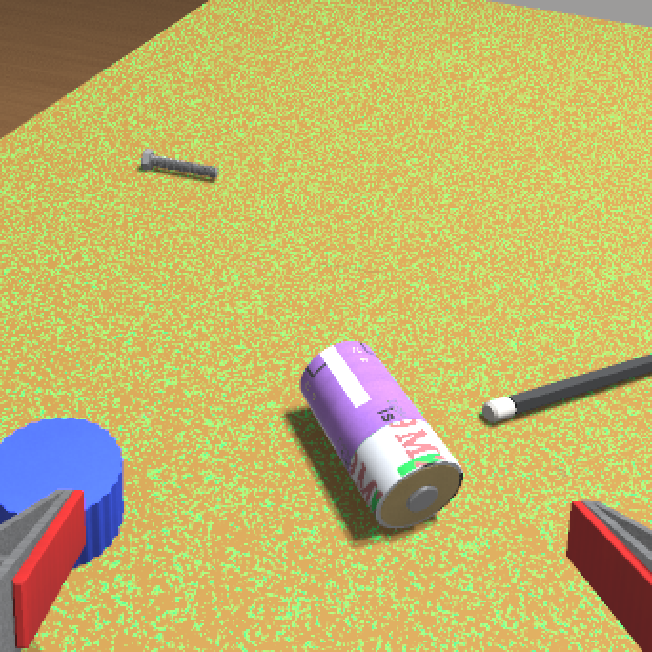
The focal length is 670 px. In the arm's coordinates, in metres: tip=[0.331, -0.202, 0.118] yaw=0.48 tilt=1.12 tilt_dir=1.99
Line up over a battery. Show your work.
Battery: pixel (380, 435)
Going straight down, the gripper lands at: (291, 645)
Offset right in the image ≈ 0.020 m
Offset up in the image ≈ 0.046 m
Image right, in the arm's axes = (cos(yaw), sin(yaw)) = (cos(0.48), sin(0.48)) = (0.887, 0.462)
Image up, in the arm's axes = (-sin(yaw), cos(yaw)) = (-0.462, 0.887)
Move = offset right * image right + offset up * image up = 0.020 * (0.887, 0.462) + 0.046 * (-0.462, 0.887) = (-0.004, 0.050) m
Goal = tip + move = (0.331, -0.202) + (-0.004, 0.050) = (0.327, -0.152) m
Distance to move = sqrt((-0.004)^2 + 0.050^2) = 0.050 m
Lined up to begin with (within 0.02 m)? 0.050 >= 0.02, so no
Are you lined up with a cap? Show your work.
Cap: pixel (60, 466)
Going straight down, the gripper lands at: (291, 645)
Offset right in the image ≈ -0.059 m
Offset up in the image ≈ 0.028 m
Image right, in the arm's axes = (cos(yaw), sin(yaw)) = (cos(0.48), sin(0.48)) = (0.887, 0.462)
Image up, in the arm's axes = (-sin(yaw), cos(yaw)) = (-0.462, 0.887)
Move = offset right * image right + offset up * image up = -0.059 * (0.887, 0.462) + 0.028 * (-0.462, 0.887) = (-0.065, -0.002) m
Goal = tip + move = (0.331, -0.202) + (-0.065, -0.002) = (0.266, -0.204) m
Distance to move = sqrt((-0.065)^2 + (-0.002)^2) = 0.065 m
Lined up (within 0.02 m)? 0.065 >= 0.02, so no
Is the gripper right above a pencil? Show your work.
Pencil: pixel (570, 387)
Going straight down, the gripper lands at: (291, 645)
Offset right in the image ≈ 0.097 m
Offset up in the image ≈ 0.095 m
Image right, in the arm's axes = (cos(yaw), sin(yaw)) = (cos(0.48), sin(0.48)) = (0.887, 0.462)
Image up, in the arm's axes = (-sin(yaw), cos(yaw)) = (-0.462, 0.887)
Move = offset right * image right + offset up * image up = 0.097 * (0.887, 0.462) + 0.095 * (-0.462, 0.887) = (0.042, 0.129) m
Goal = tip + move = (0.331, -0.202) + (0.042, 0.129) = (0.373, -0.073) m
Distance to move = sqrt(0.042^2 + 0.129^2) = 0.136 m
Lined up (within 0.02 m)? 0.136 >= 0.02, so no
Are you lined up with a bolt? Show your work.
Bolt: pixel (176, 166)
Going straight down, the gripper lands at: (291, 645)
Offset right in the image ≈ -0.057 m
Offset up in the image ≈ 0.241 m
Image right, in the arm's axes = (cos(yaw), sin(yaw)) = (cos(0.48), sin(0.48)) = (0.887, 0.462)
Image up, in the arm's axes = (-sin(yaw), cos(yaw)) = (-0.462, 0.887)
Move = offset right * image right + offset up * image up = -0.057 * (0.887, 0.462) + 0.241 * (-0.462, 0.887) = (-0.162, 0.187) m
Goal = tip + move = (0.331, -0.202) + (-0.162, 0.187) = (0.169, -0.015) m
Distance to move = sqrt((-0.162)^2 + 0.187^2) = 0.247 m
Lined up (within 0.02 m)? 0.247 >= 0.02, so no
